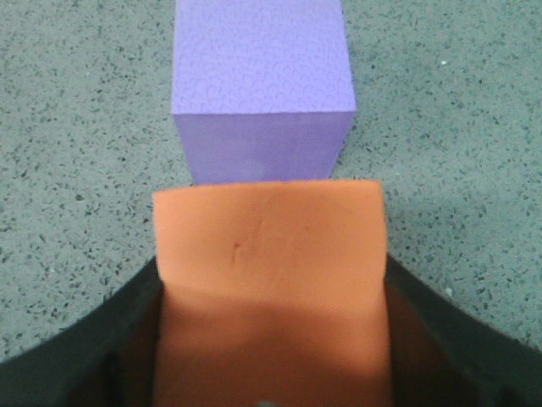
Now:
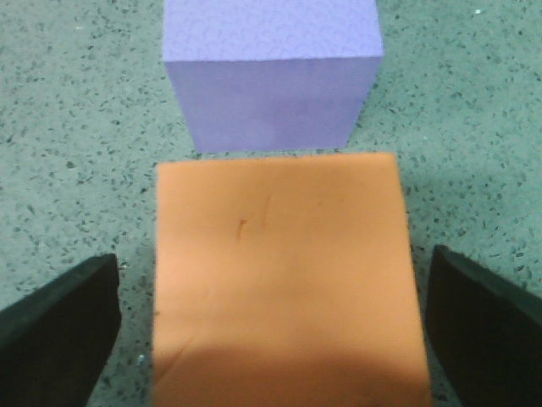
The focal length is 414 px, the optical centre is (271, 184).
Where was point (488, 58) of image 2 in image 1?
[452, 103]
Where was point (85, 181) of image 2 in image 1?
[93, 212]
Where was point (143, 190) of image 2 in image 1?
[145, 220]
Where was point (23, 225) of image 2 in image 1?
[34, 252]
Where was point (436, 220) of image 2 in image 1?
[407, 248]
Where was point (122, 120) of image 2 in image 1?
[127, 157]
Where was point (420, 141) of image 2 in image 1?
[393, 177]
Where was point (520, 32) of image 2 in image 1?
[480, 81]
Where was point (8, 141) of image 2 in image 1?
[23, 175]
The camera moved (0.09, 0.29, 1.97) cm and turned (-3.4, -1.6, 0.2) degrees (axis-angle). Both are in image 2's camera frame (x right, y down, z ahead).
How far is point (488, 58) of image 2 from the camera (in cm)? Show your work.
Match in image 1: (452, 103)
Lens distortion: small
Corrected for the turn = (452, 103) rotated by (3.4, 1.6, -0.2) degrees = (468, 75)
Parallax in x = 468 − 488 = -20 px
Pixels from centre = 468 − 271 = 197 px
Depth = (focal length × move right − pixels from centre × move ahead) / parallax = (414 × 0.09 − 197 × 1.97) / (-20) = (37.26 − 388.09) / (-20) = -350.83 / (-20) = 17.5 cm
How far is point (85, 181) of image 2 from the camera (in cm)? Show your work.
Match in image 1: (93, 212)
Lens distortion: small
Corrected for the turn = (93, 212) rotated by (3.4, 1.6, -0.2) degrees = (107, 188)
Parallax in x = 107 − 85 = 22 px
Pixels from centre = 107 − 271 = -164 px
Depth = (focal length × move right − pixels from centre × move ahead) / parallax = (414 × 0.09 − (-164) × 1.97) / 22 = (37.26 − (-323.08)) / 22 = 360.34 / 22 = 16.4 cm
